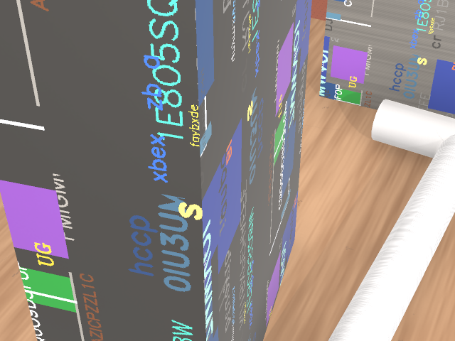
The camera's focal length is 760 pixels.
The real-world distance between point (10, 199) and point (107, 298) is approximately 1.7 inches.
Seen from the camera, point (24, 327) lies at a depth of 14.7 inches.
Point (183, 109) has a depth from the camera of 7.3 inches.
